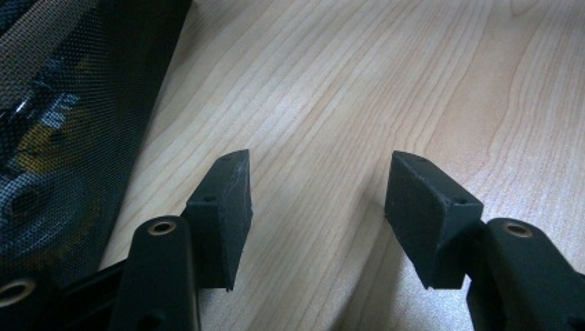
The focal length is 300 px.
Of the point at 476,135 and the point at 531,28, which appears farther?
the point at 531,28

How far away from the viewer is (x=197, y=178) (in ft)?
0.385

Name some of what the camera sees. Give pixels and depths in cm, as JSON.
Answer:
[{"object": "wooden desk", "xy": [385, 76], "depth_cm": 14.1}]

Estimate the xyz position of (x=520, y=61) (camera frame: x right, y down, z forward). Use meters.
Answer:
(0.109, -0.050, 0.142)

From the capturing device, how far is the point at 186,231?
0.065 m

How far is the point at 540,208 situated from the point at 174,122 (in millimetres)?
147

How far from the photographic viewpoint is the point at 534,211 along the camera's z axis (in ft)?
0.345

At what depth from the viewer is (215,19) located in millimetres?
168

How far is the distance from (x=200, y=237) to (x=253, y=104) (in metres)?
0.080

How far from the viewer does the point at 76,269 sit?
3.44 inches

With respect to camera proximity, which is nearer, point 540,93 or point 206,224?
point 206,224

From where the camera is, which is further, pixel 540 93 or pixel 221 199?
pixel 540 93

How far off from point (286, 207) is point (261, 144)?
0.099 feet

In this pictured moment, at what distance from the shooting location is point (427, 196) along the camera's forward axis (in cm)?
7.3

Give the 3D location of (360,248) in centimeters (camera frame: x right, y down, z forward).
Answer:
(2.3, 2.8, 10.1)

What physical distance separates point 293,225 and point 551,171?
100 millimetres

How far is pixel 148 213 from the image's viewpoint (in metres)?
0.111

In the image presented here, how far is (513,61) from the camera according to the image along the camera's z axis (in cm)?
14.2
